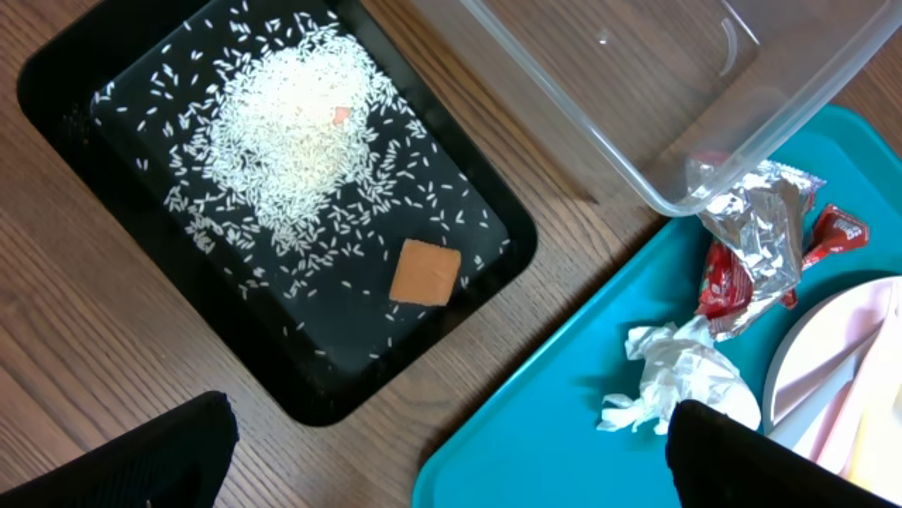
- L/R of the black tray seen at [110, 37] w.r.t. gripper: Left.
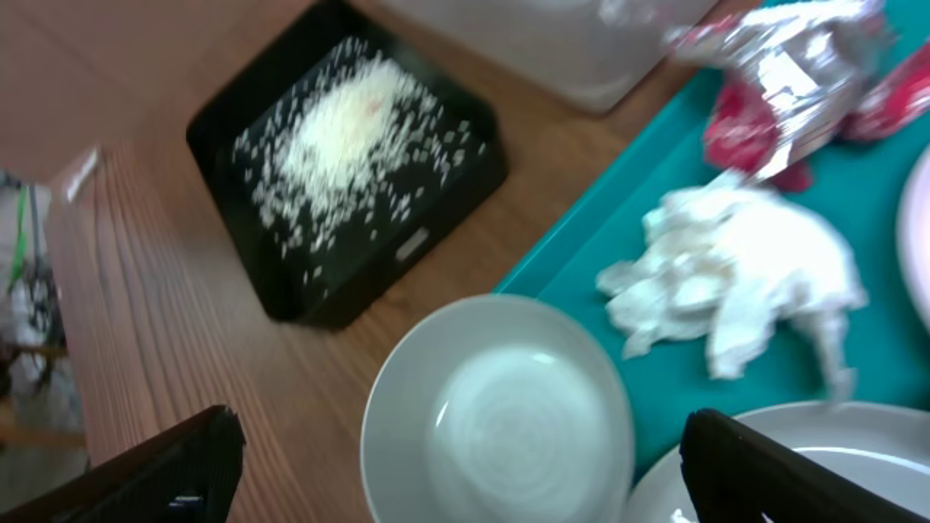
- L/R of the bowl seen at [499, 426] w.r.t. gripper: Right.
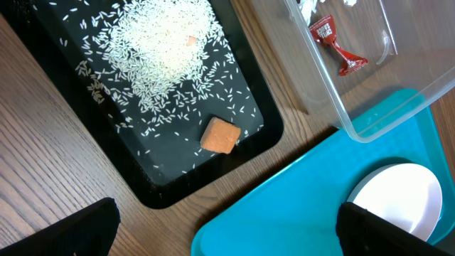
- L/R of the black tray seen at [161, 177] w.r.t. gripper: Left.
